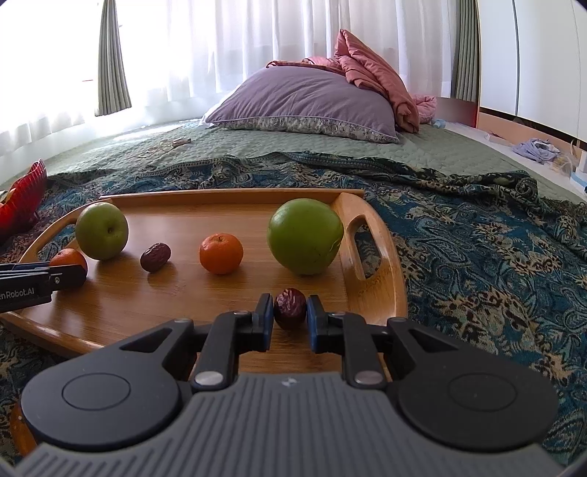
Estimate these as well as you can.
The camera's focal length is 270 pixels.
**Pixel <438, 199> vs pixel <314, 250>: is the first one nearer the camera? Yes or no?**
No

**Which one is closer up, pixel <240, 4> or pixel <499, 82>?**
Pixel <499, 82>

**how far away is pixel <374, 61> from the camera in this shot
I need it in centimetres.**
90 cm

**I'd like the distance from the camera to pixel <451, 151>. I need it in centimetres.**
68 cm

